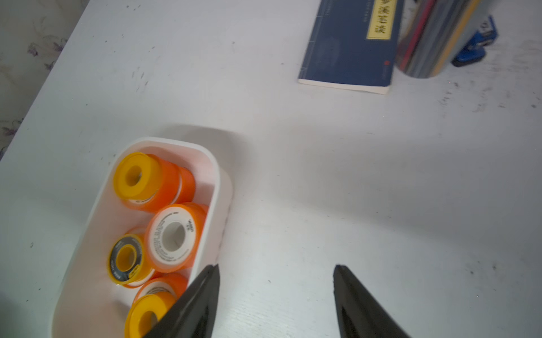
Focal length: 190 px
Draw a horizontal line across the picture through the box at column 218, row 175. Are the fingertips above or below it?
In the picture, the fingertips are below the box at column 218, row 175.
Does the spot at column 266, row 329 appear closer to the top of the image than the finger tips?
No.
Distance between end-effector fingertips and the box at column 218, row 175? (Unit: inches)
The distance from the fingertips to the box at column 218, row 175 is 5.6 inches.
